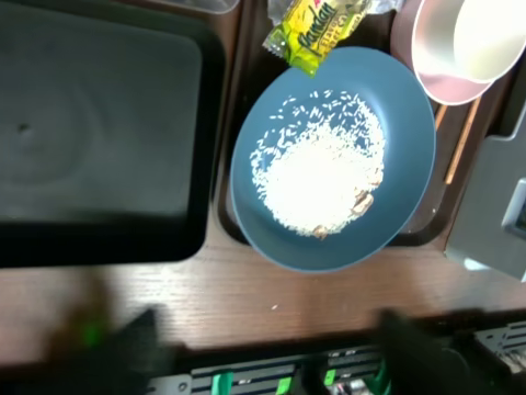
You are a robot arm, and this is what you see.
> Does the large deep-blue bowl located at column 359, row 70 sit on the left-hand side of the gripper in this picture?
No
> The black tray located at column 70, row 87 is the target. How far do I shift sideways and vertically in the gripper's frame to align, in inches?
5.6 in to the left / 1.2 in up
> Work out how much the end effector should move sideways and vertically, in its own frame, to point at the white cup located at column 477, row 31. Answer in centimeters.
15.6 cm to the right / 6.8 cm up
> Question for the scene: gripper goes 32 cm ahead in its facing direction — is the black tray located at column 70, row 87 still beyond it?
No
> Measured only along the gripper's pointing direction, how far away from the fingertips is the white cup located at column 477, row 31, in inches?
8.7 in
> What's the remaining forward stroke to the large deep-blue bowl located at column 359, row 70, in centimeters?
24.8 cm
